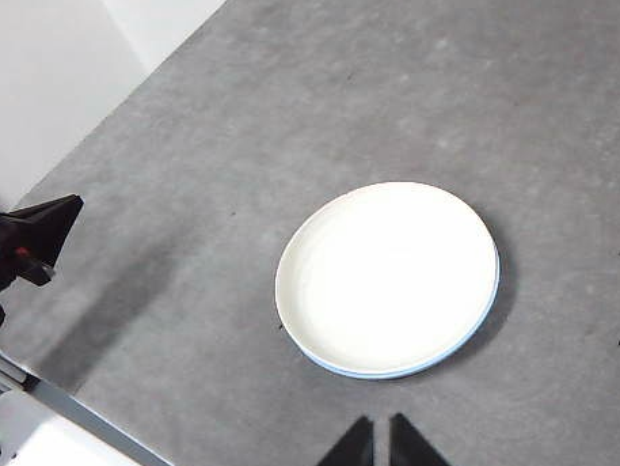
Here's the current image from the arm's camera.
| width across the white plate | 8 inches |
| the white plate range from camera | 22 inches |
